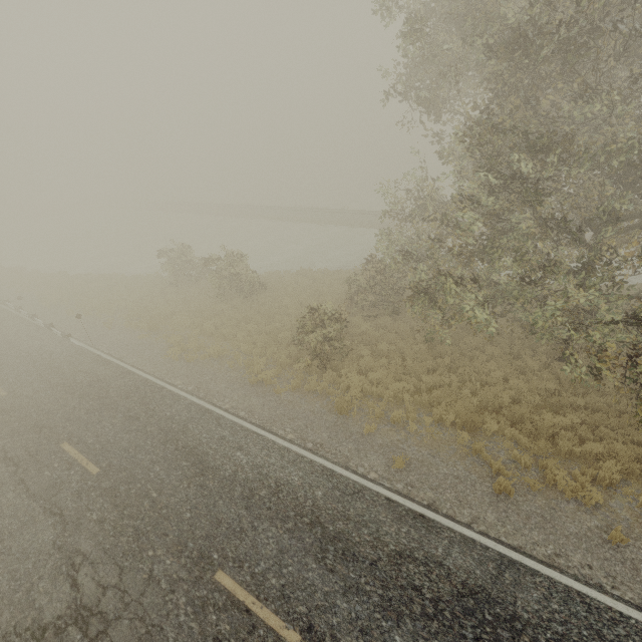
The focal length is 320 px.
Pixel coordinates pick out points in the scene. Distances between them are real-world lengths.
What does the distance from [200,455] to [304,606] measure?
5.10m

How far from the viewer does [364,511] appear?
8.16 metres

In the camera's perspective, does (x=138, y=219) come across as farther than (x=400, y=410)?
Yes

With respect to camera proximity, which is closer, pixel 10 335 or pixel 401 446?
pixel 401 446

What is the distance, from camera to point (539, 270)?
9.47 m

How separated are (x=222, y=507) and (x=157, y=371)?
7.97 m

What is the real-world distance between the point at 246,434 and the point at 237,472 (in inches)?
57.1

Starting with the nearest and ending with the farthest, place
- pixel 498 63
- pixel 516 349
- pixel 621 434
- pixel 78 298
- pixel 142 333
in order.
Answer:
1. pixel 498 63
2. pixel 621 434
3. pixel 516 349
4. pixel 142 333
5. pixel 78 298

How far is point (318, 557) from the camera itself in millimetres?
7266

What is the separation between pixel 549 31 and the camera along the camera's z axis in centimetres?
676

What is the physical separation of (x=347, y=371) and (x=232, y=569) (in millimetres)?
7608

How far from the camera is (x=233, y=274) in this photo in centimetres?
1881

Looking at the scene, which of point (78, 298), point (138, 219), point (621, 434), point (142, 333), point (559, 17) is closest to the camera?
point (559, 17)

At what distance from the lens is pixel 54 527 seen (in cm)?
829

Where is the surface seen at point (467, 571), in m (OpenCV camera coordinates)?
(3.15, 5.37, 6.89)

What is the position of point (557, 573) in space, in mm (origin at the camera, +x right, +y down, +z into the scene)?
(5005, 5345, 6801)

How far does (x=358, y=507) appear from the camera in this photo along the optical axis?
826 centimetres

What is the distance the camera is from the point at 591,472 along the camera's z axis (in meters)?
8.65

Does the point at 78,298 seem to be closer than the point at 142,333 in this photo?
No

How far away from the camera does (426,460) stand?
9.52m
